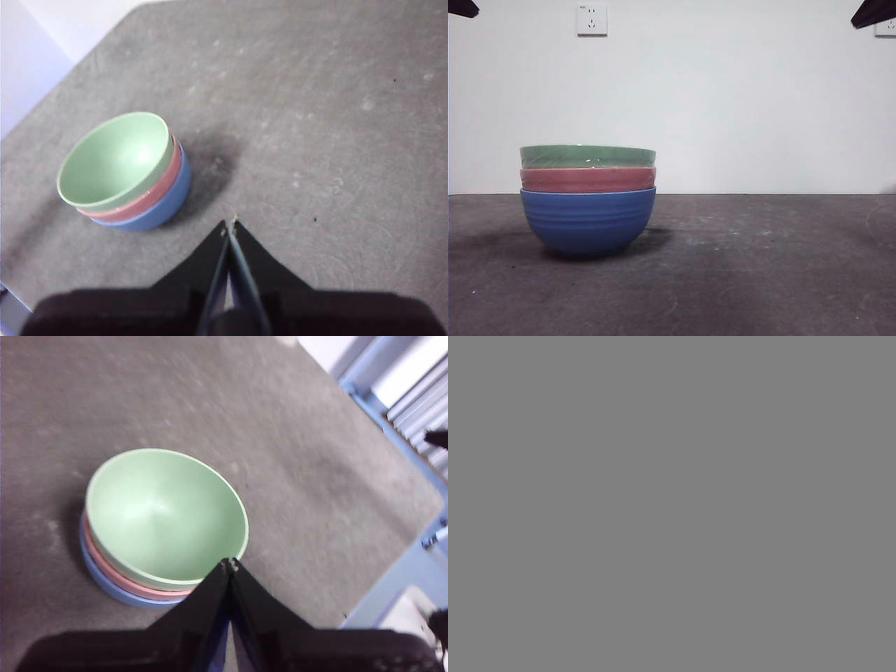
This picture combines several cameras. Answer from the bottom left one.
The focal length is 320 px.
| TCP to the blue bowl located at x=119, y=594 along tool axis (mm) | 124 |
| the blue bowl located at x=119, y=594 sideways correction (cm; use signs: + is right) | -9.8 |
